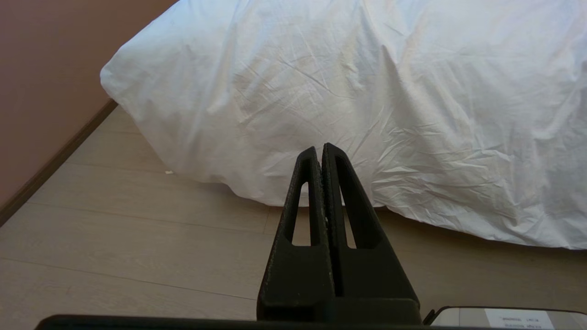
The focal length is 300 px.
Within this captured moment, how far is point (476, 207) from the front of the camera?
0.603m

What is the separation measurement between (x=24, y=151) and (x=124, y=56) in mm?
735

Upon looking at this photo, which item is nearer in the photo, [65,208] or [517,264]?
[517,264]

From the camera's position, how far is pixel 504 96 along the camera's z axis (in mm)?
505

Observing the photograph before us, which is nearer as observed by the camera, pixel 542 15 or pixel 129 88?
pixel 542 15

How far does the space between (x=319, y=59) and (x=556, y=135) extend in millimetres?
440

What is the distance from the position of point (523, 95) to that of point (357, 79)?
0.276 m

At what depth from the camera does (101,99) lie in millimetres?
1349

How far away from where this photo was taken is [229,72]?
0.599 meters

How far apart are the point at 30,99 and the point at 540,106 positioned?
1453mm

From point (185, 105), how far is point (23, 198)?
0.857 m

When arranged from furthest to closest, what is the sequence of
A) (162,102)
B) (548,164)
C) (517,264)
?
(517,264), (162,102), (548,164)

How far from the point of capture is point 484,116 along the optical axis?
0.521m

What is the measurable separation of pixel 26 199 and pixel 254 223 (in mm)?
836

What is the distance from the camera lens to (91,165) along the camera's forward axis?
3.827ft

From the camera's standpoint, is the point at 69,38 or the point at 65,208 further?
the point at 69,38

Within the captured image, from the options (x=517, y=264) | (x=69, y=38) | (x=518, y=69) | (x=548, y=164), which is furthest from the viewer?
(x=69, y=38)

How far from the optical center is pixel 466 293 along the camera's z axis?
30.67 inches

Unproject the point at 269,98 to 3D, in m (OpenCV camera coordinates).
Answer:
(-0.052, -0.140, 0.602)

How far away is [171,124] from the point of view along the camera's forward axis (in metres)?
0.691

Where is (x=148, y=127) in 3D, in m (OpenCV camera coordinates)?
(-0.356, -0.098, 0.722)

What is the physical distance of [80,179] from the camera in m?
1.117

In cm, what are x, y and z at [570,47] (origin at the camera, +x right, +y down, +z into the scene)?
(45.0, -19.7, 49.3)
